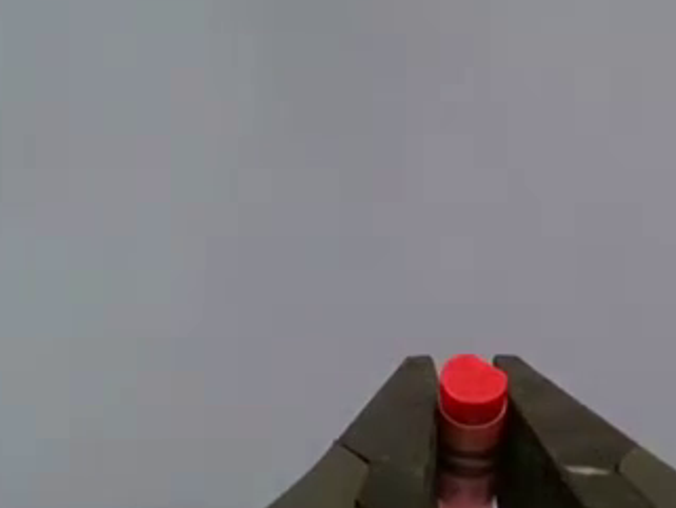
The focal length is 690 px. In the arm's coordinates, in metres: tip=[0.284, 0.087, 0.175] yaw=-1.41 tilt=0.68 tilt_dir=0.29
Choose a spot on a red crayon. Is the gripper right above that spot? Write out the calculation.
Red crayon: at (468, 399)
Spot straight below the gripper: (476, 455)
Gap right in the image ≈ 0.000 m
Gap up in the image ≈ -0.004 m
Image right, in the arm's axes = (cos(yaw), sin(yaw)) = (cos(-1.41), sin(-1.41)) = (0.160, -0.987)
Image up, in the arm's axes = (-sin(yaw), cos(yaw)) = (0.987, 0.160)
Move = gap right * image right + gap up * image up = 0.000 * (0.160, -0.987) + (-0.004) * (0.987, 0.160) = (-0.004, -0.001) m
Target = tip + move = (0.284, 0.087) + (-0.004, -0.001) = (0.280, 0.086) m
Distance to move = sqrt((-0.004)^2 + (-0.001)^2) = 0.004 m
Lined up (within 0.02 m)? 0.004 < 0.02, so yes
